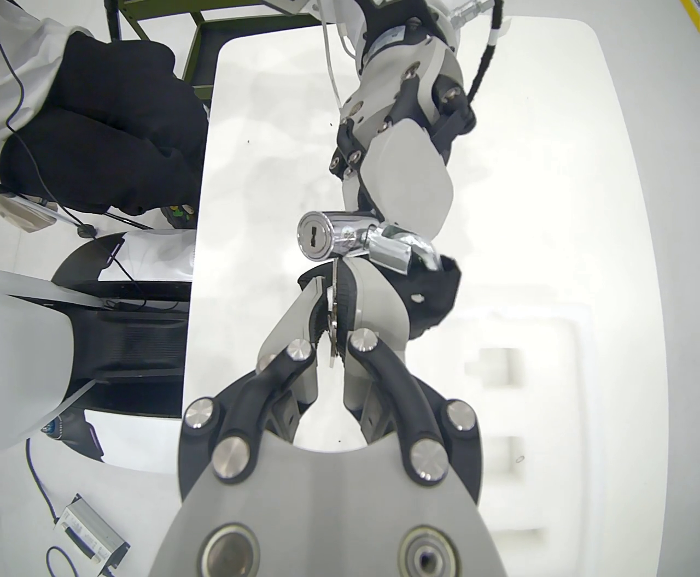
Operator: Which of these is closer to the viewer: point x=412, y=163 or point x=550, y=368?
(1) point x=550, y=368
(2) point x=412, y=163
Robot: 2
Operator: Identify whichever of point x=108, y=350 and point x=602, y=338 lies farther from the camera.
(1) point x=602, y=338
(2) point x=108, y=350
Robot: 2
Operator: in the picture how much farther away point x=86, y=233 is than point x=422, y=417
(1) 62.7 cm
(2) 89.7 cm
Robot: 2
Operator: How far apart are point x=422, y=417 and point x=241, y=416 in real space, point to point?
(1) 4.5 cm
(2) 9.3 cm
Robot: 1
